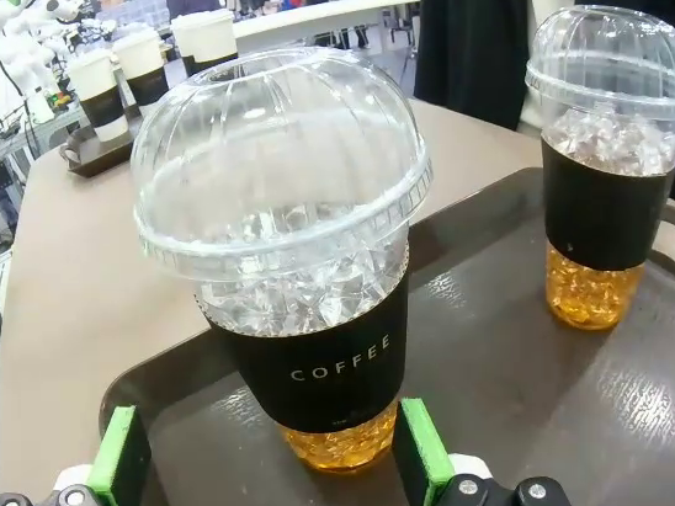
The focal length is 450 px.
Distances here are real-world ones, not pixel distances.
Measure how far pixel (557, 413) and pixel (5, 176) are from each other. Answer: 102.0 inches.
Figure out whether pixel (501, 330) or pixel (308, 474) is nearer the camera. Answer: Pixel (308, 474).
does the camera sit more than 10 inches from pixel (67, 155) Answer: Yes.
Tell me the distance between pixel (158, 307) and pixel (271, 371). Answer: 9.0 inches.
Check whether the distance from the camera to pixel (5, 176) is below 200 inches. Answer: Yes.
Using depth, how far is pixel (67, 155) from pixel (308, 474)? Answer: 26.9 inches.
